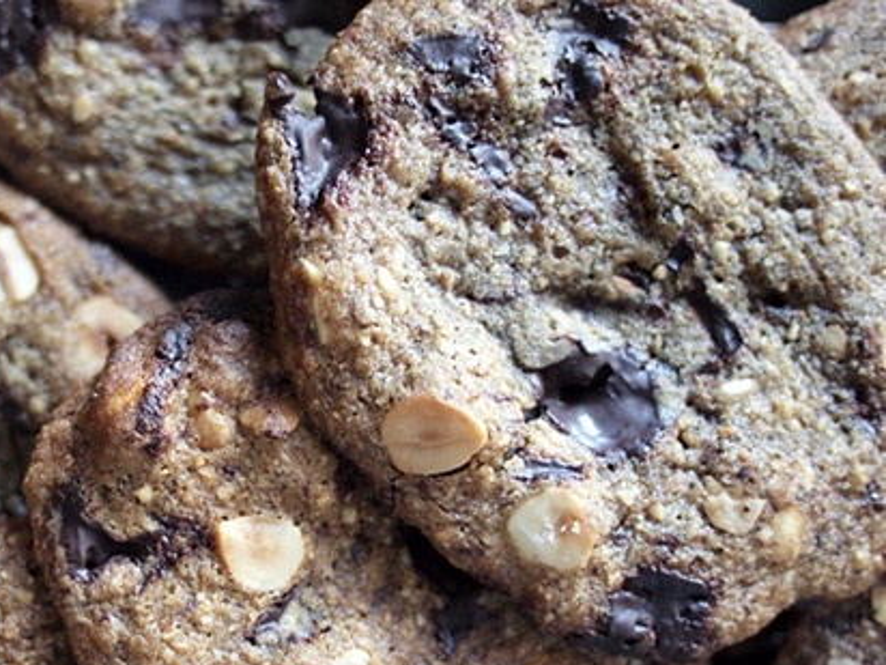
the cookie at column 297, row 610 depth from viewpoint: 277 mm
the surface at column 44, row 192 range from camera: 310 mm
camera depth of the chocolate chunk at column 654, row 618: 276 mm
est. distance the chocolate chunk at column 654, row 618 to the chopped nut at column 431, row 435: 38 mm
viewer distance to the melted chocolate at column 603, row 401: 277 mm
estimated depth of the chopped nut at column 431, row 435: 267 mm
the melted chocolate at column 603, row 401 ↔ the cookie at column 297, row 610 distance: 46 mm
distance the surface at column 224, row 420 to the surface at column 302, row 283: 20 mm
